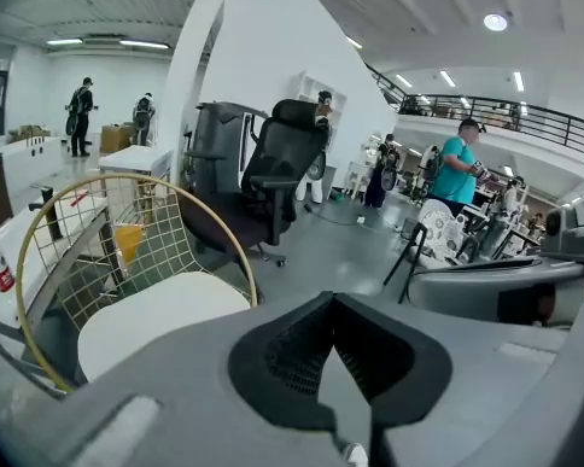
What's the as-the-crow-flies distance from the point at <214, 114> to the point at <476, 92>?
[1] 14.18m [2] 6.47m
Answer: 2
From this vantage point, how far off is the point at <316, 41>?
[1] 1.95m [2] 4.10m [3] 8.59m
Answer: 1
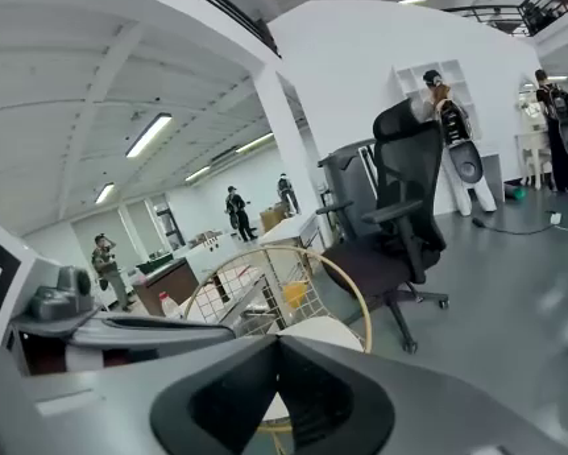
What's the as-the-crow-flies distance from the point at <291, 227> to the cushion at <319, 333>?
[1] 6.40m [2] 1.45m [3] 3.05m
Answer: 2
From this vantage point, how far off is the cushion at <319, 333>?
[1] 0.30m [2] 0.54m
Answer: 2
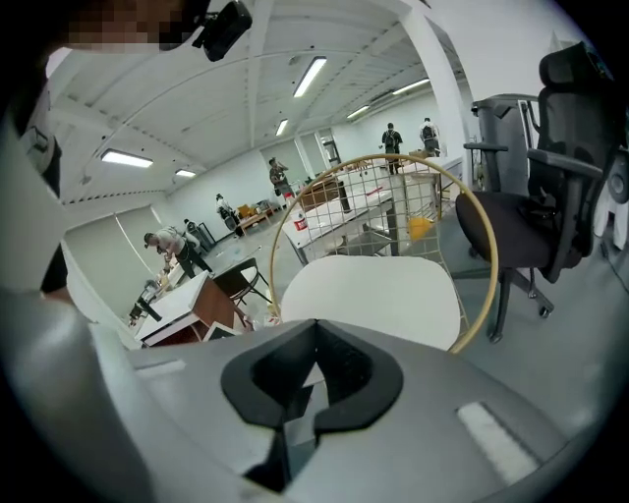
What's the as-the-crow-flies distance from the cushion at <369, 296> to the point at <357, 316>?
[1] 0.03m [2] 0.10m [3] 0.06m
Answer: 3
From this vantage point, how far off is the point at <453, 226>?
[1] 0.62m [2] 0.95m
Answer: 2
